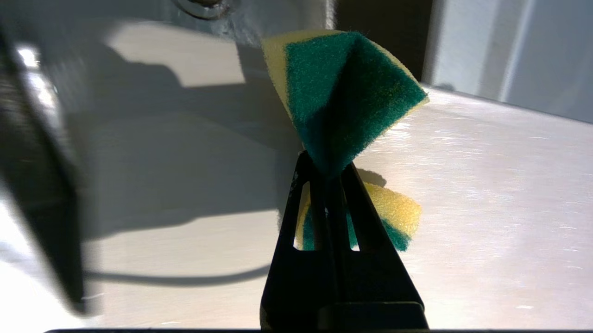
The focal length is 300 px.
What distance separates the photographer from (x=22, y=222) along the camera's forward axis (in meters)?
0.210

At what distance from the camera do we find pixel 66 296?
0.239 metres

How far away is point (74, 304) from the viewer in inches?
9.53
